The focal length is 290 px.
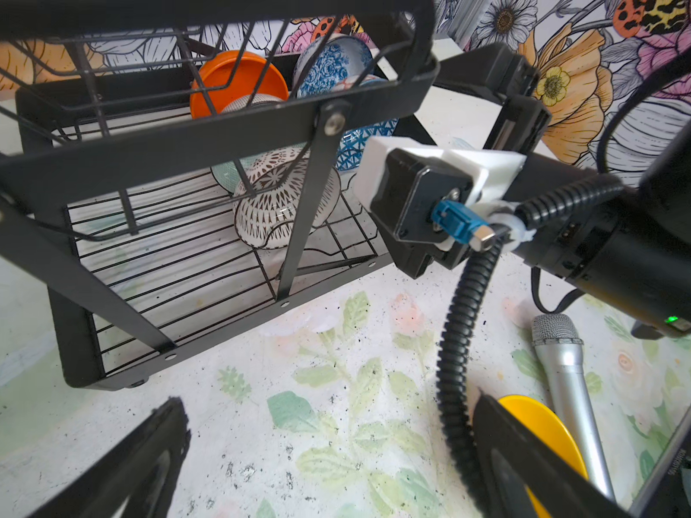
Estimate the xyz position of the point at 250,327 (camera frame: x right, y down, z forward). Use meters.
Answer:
(-0.094, 0.062, 0.284)

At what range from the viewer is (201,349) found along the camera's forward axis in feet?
0.856

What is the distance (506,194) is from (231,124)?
0.154 metres

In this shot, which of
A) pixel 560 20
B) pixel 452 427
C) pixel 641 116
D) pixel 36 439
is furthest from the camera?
pixel 560 20

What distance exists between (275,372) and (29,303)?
0.757ft

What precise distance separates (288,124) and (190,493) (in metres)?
0.283

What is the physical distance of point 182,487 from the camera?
0.775 ft

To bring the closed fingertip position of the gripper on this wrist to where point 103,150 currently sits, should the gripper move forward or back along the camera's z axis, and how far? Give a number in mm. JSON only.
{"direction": "back", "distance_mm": 24}

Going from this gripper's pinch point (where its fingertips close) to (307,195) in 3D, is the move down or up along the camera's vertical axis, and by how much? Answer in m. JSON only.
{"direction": "up", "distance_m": 0.076}

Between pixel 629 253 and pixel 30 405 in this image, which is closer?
pixel 629 253

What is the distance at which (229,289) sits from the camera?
30.4 cm

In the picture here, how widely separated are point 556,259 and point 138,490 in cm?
20.4

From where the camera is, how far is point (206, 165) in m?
0.093

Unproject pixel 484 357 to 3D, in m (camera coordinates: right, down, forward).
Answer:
(0.165, 0.109, 0.361)

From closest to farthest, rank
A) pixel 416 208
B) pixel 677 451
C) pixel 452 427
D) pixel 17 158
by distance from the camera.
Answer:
pixel 17 158 < pixel 452 427 < pixel 416 208 < pixel 677 451

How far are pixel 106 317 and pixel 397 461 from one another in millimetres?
276

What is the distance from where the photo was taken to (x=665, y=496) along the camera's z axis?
351 millimetres

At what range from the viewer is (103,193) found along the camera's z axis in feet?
0.265

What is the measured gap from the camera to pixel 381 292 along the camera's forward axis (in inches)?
13.99

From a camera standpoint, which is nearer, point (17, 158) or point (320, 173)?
point (17, 158)

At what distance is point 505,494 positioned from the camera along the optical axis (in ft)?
0.280

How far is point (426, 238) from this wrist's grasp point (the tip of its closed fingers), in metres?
0.083

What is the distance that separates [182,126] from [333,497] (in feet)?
0.985

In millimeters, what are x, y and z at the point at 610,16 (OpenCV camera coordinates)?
(437, -376, 492)

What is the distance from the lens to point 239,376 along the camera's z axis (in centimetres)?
27.8

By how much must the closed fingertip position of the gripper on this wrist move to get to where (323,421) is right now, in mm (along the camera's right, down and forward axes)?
(-16, 99, 189)

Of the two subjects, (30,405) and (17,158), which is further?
(30,405)
